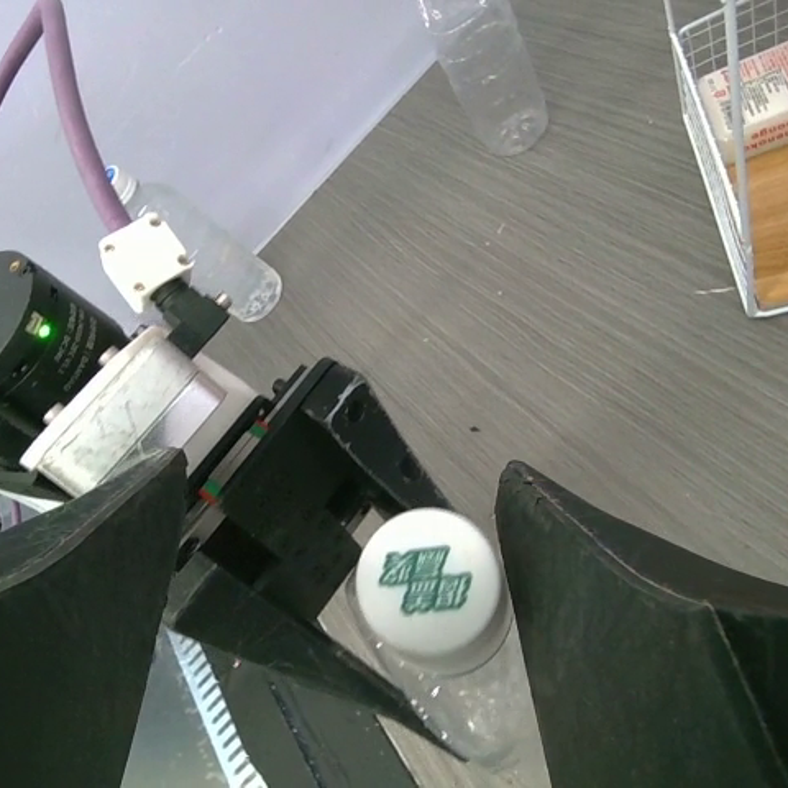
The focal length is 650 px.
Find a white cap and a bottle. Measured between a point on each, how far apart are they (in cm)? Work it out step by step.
White cap: at (429, 583), depth ~ 12.3 cm
Bottle: at (483, 56), depth ~ 49.9 cm
Difference across the image ~ 31.3 cm
Depth difference = 49.9 - 12.3 = 37.6 cm
Straight-line distance = sqrt(difference across the image**2 + depth difference**2) = sqrt(31.3**2 + 37.6**2) = 48.9 cm
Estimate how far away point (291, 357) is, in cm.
63.3
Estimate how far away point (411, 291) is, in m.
0.59
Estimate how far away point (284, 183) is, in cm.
76.3
